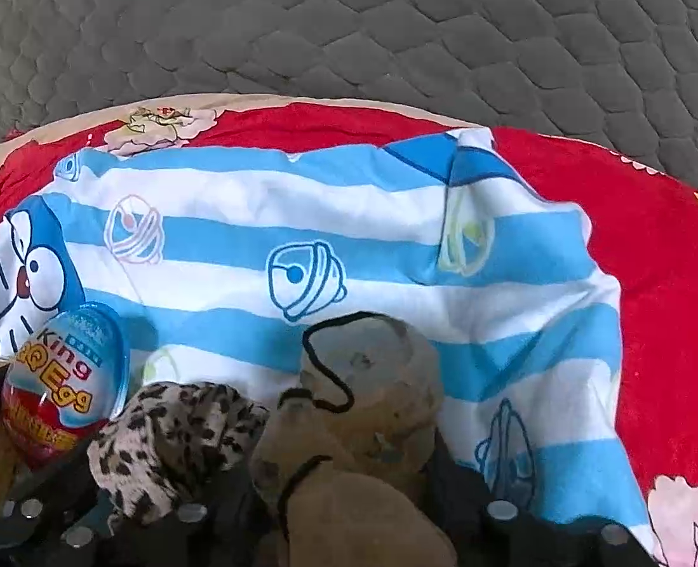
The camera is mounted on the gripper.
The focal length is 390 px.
Looking through the camera, pixel (58, 107) is about 38.6 cm away.
Pixel (275, 96) and pixel (298, 339) differ in depth, and the closer of them is pixel (298, 339).
Comparing pixel (326, 102) with pixel (187, 243), the nearer to the camera is pixel (187, 243).
The distance between the lens and pixel (330, 63) is 32.7 cm.
The segment joining pixel (187, 243) and pixel (112, 52) has a length of 36.9 cm.
The z-distance from the camera to pixel (112, 52) is 33.4 cm.
The direct distance between pixel (330, 63) and pixel (298, 339) works out to 29.0 cm.
